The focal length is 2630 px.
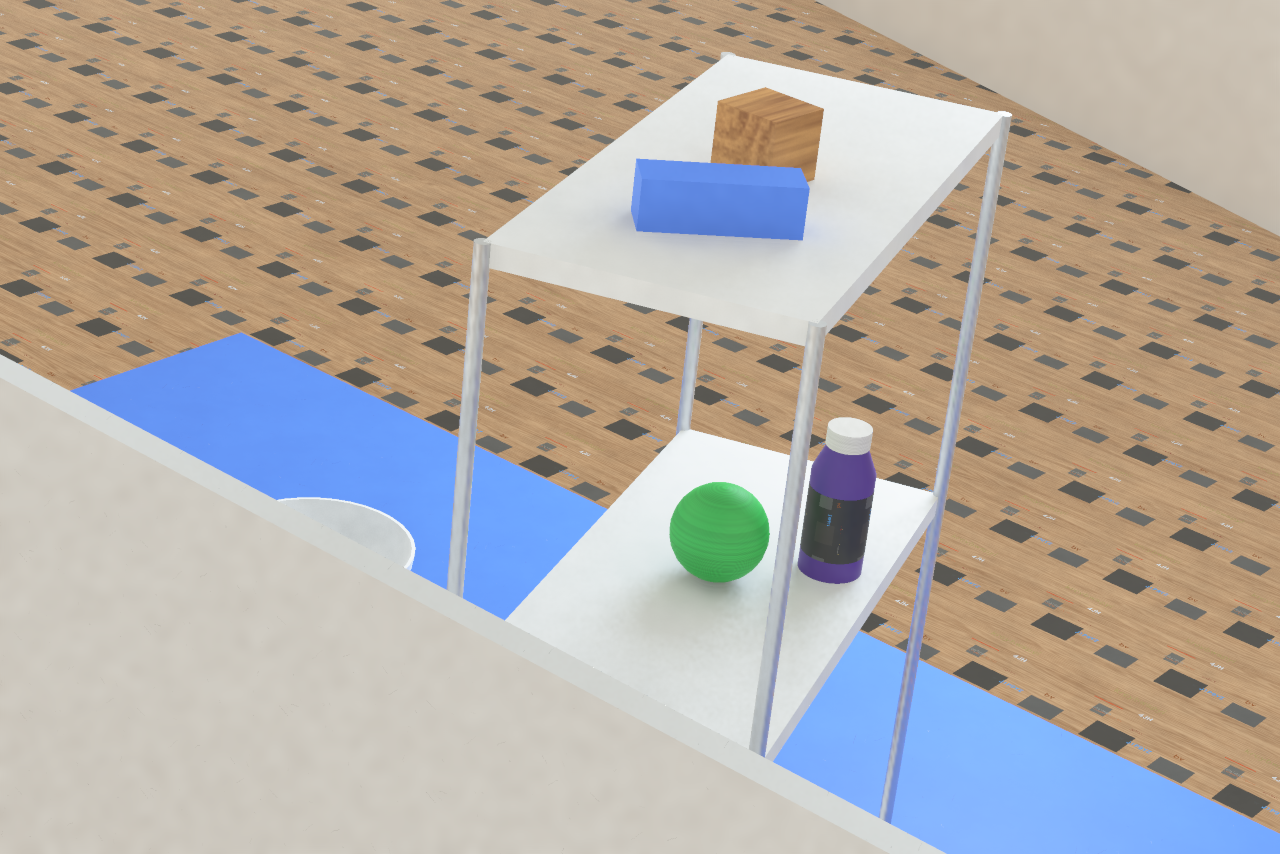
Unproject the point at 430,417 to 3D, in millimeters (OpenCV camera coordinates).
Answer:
(-366, -17, 4595)

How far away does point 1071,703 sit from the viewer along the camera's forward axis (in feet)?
12.933

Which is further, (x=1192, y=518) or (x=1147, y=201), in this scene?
(x=1147, y=201)

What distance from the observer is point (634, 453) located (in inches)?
179.09

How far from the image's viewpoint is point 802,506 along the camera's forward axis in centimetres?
186.3

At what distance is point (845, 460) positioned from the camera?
1.732m

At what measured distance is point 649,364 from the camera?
4.888m

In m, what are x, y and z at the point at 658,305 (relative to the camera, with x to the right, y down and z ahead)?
(0.010, -0.067, 1.453)

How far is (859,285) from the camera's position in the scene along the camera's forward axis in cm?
149.3

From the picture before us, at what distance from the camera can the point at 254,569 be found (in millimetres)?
1448

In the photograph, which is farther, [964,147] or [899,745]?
[899,745]

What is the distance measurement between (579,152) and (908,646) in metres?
4.009

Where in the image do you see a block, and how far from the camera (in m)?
(719, 199), 1.512 m

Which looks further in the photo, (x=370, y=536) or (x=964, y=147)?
(x=370, y=536)

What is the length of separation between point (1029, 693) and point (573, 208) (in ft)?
8.376

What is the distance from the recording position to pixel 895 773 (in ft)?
6.564

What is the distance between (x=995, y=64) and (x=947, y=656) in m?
2.844

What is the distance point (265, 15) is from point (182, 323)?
1.883 meters
